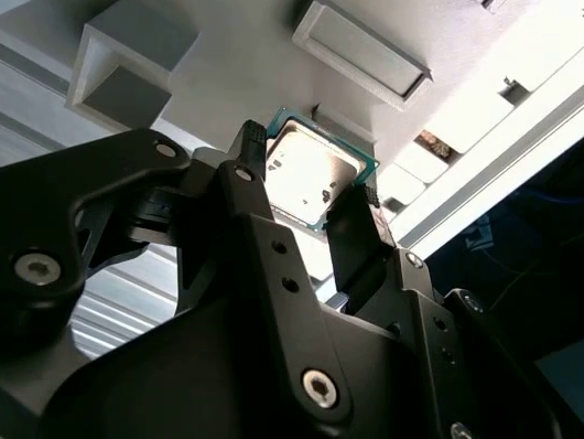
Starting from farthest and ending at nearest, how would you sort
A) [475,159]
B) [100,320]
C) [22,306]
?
[100,320] > [475,159] > [22,306]

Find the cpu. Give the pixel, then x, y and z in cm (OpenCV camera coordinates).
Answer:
(310, 177), at (0.6, -1.5, 15.1)

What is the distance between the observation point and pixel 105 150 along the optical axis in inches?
3.86

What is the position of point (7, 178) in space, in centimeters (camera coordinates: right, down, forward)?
(-5.2, -0.8, 7.8)

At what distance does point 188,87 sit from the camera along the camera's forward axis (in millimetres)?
203

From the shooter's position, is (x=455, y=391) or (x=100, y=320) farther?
(x=100, y=320)

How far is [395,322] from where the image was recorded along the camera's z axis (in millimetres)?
104

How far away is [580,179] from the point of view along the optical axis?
45.10 inches

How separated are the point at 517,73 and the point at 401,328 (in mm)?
149

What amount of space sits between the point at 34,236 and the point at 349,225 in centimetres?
9.8

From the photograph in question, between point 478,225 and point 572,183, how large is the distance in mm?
253

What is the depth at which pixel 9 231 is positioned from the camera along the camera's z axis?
68 millimetres

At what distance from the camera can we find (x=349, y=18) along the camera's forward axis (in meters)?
0.172

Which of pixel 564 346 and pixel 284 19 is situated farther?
pixel 564 346

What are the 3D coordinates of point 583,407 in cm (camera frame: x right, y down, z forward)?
(94.7, 61.2, 142.7)

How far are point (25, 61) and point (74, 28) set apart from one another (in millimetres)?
38

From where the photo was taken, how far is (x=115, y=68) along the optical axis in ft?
0.629

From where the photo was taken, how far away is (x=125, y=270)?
0.303 metres
